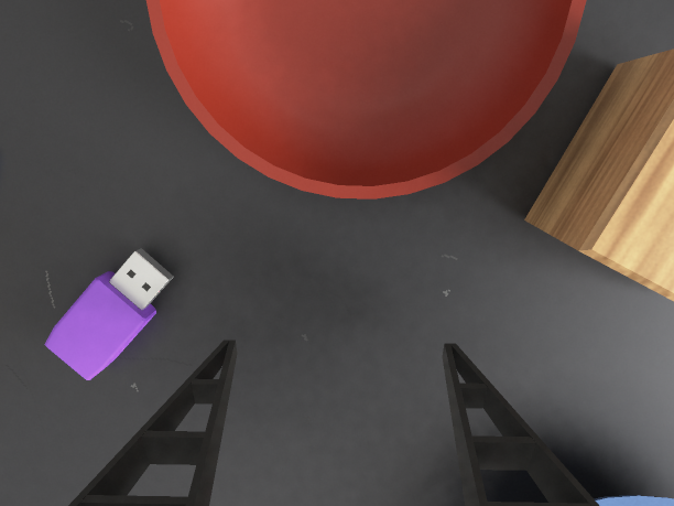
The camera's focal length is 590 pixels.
Q: what depth is the point at [41, 27] at
A: approximately 6.1 inches
Q: How far does the USB stick seen at [108, 314] lie from the point of view of this shot?
A: approximately 6.3 inches
Q: What's the distance from my viewpoint to the cube seen at [630, 176]?
A: approximately 4.4 inches
Q: distance from camera to the point at [664, 6]?
A: approximately 5.7 inches
